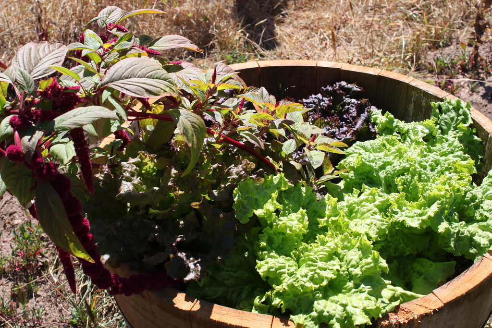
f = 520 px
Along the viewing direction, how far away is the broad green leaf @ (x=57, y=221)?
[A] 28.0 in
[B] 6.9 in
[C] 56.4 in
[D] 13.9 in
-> [A] 28.0 in
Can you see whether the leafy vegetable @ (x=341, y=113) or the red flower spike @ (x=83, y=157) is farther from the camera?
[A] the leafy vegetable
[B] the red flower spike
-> [A] the leafy vegetable
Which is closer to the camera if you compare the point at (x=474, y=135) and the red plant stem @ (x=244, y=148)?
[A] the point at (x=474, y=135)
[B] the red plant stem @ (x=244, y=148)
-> [B] the red plant stem @ (x=244, y=148)
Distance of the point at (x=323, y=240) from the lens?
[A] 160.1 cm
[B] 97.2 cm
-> [B] 97.2 cm
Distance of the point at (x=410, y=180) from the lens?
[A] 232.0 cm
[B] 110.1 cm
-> [B] 110.1 cm
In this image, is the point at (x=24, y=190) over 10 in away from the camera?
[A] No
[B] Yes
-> [B] Yes
